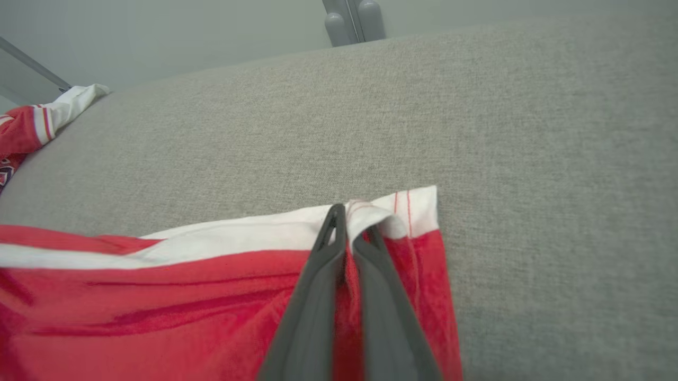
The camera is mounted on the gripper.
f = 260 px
> What's the depth to the point at <125, 232> (metres)? Number only.
0.176
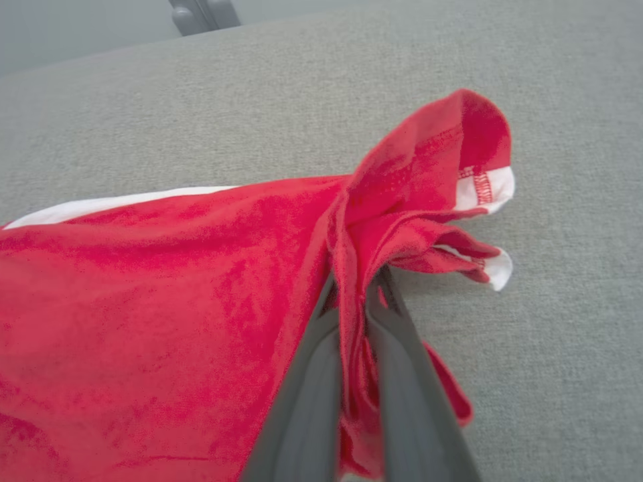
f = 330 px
> What's the depth to the point at <13, 46> (metres)? Number only.
0.627
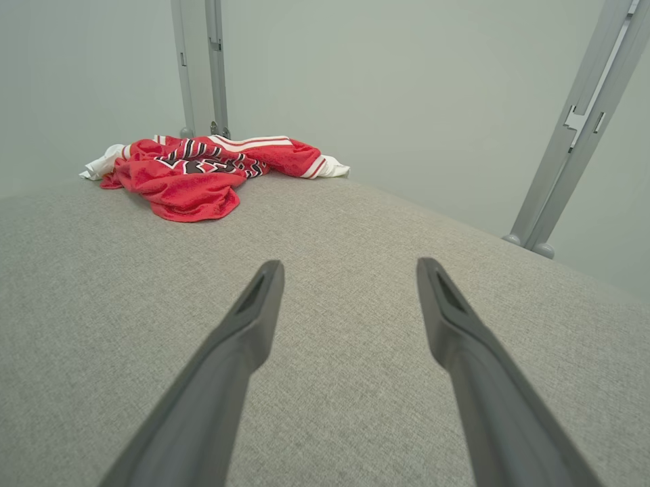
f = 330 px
> What's the depth to the point at <350, 281> (metres)? Number only.
0.300
